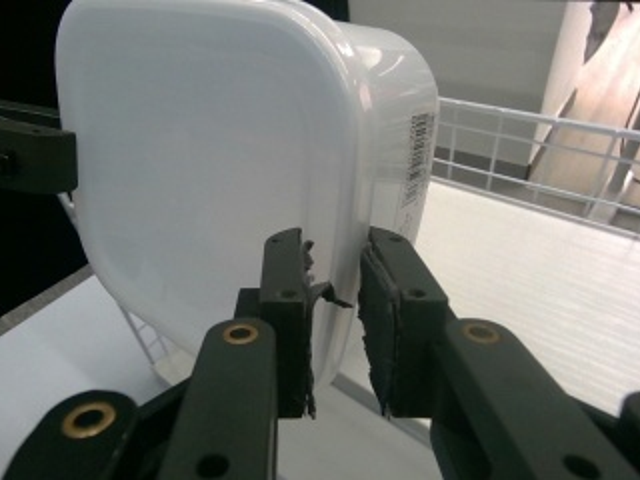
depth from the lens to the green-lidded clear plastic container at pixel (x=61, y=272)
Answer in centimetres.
This photo doesn't show any green-lidded clear plastic container.

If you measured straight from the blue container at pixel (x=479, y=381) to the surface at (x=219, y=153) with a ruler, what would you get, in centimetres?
I don't see any blue container in this image.

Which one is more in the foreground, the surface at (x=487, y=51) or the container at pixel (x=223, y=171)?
the container at pixel (x=223, y=171)

